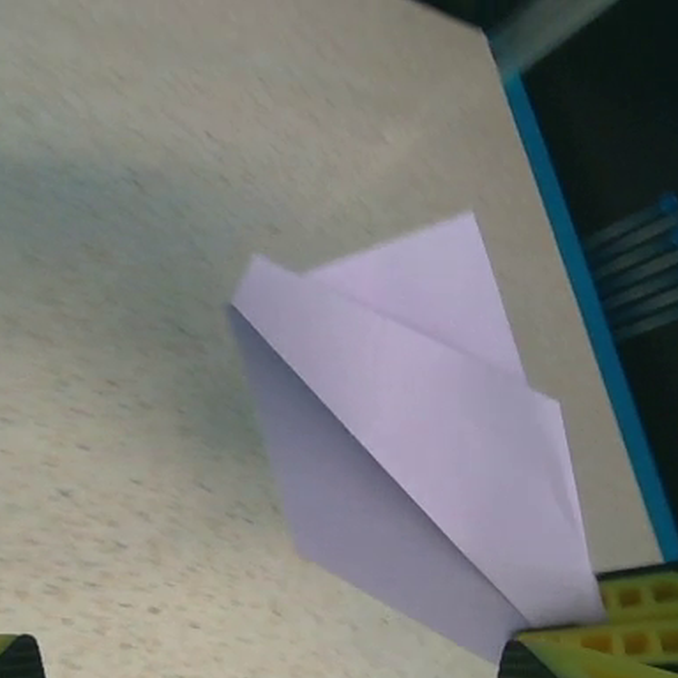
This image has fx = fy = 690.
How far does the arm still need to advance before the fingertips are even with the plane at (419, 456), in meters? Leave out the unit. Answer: 0.119
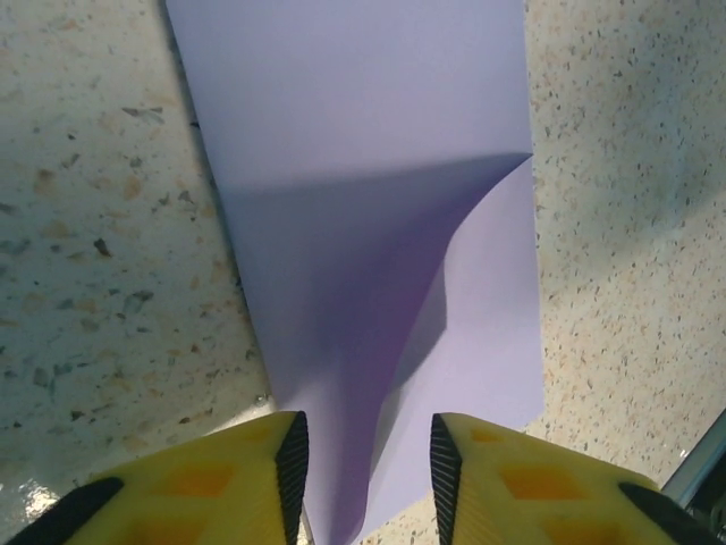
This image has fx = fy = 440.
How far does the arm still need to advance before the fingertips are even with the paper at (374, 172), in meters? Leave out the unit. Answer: 0.041
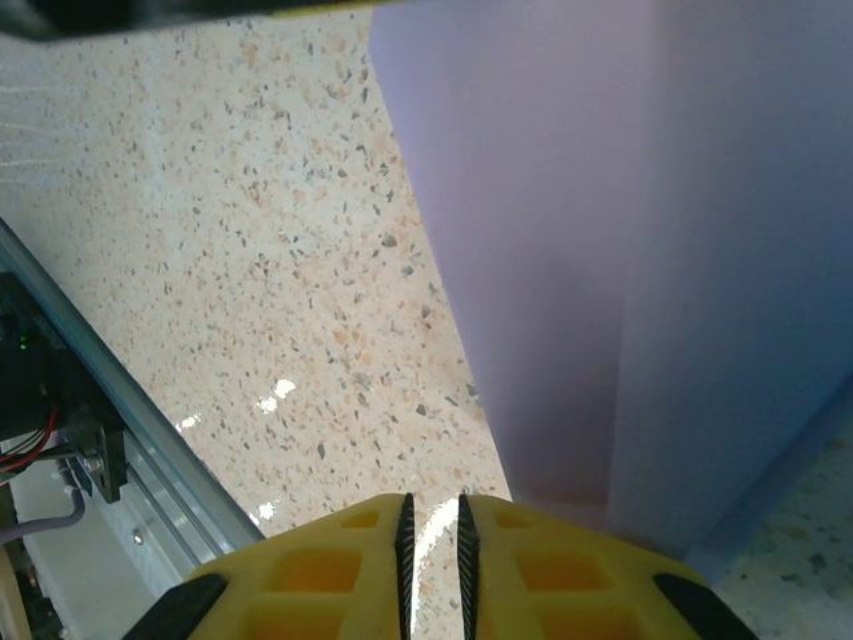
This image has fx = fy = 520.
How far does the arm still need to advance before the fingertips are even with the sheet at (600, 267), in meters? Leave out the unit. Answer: 0.012
